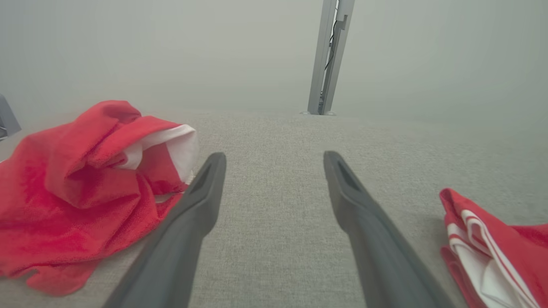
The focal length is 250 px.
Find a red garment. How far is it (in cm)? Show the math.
Location: (58, 207)
Edges: (24, 138), (116, 252)
Size in the image = sqrt((116 - 24)^2 + (252 - 138)^2) = 146 px
Real size ≈ 10.1 cm
Depth = focal length * real size / size in the image = 250 * 10.1 / 146 = 17.3 cm
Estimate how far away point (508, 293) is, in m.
0.149
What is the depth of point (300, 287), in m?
0.171
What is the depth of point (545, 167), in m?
0.321
